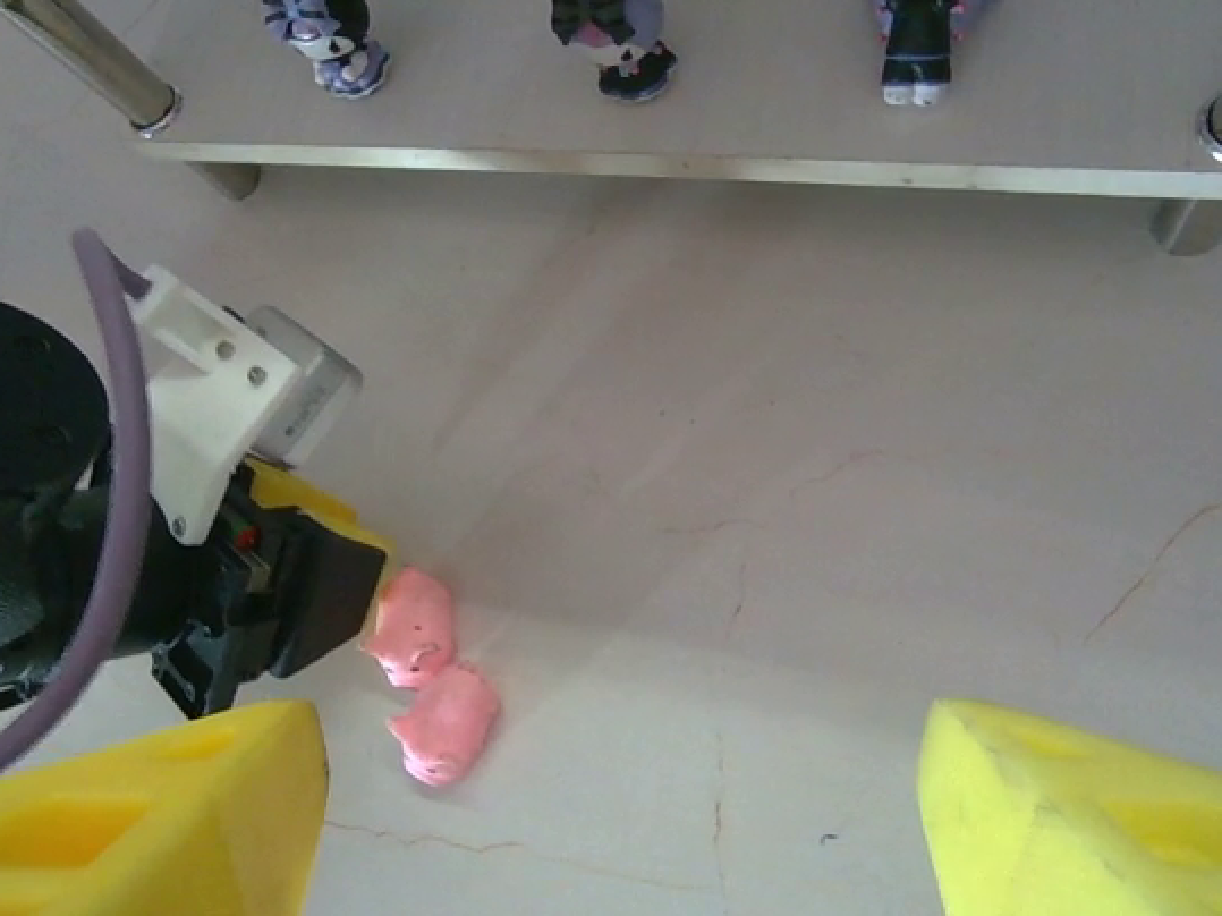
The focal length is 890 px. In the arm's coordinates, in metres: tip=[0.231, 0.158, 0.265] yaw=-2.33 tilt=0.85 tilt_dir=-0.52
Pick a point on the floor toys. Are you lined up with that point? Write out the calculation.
Floor toys: pixel (416, 624)
Where the gripper would land if it went straight down: (802, 753)
Error right in the picture ≈ -0.151 m
Error up in the picture ≈ 0.049 m
Picture right, in the arm's axes = (cos(yaw), sin(yaw)) = (cos(-2.33), sin(-2.33)) = (-0.688, -0.725)
Picture up, in the arm's axes = (-sin(yaw), cos(yaw)) = (0.725, -0.688)
Move = error right × picture right + error up × picture up = -0.151 × (-0.688, -0.725) + 0.049 × (0.725, -0.688) = (0.139, 0.076) m
Target = tip + move = (0.231, 0.158) + (0.139, 0.076) = (0.370, 0.234) m
Distance to move = √(0.139² + 0.076²) = 0.158 m
Lined up (within 0.02 m)? 0.158 ≥ 0.02, so no
